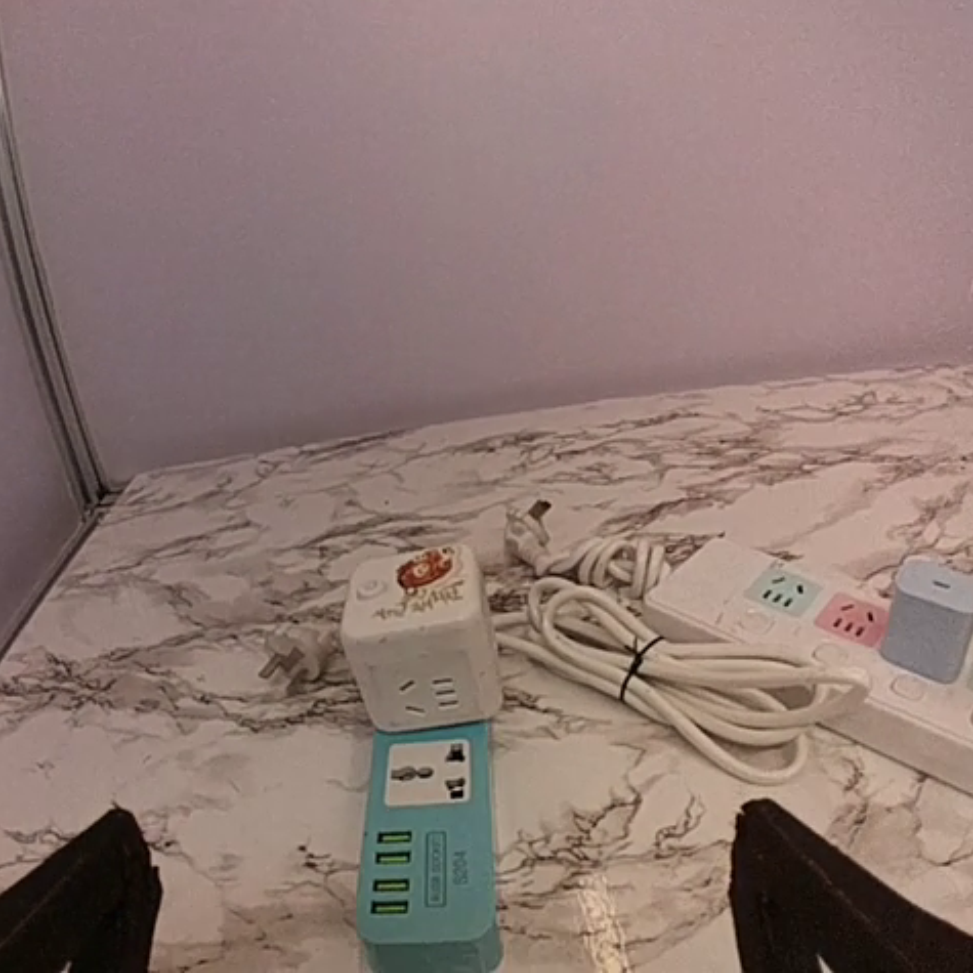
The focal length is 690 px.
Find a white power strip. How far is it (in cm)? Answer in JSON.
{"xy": [951, 732], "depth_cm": 22.2}
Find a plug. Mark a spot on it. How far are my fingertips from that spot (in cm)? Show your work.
Where the fingertips would meet: pixel (441, 855), depth ≈ 9.3 cm
Plug: pixel (302, 654), depth ≈ 36.2 cm
Ahead = object depth − fingertip depth = 36.2 − 9.3 = 26.9 cm
Right of the fingertips ≈ -7.2 cm
Down from the fingertips ≈ 3.2 cm
Distance = √(ahead² + right² + down²) = √(26.9² + (-7.2)² + 3.2²) = 28.0 cm
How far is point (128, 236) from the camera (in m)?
0.624
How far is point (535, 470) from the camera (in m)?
0.568
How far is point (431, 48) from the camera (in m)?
0.564
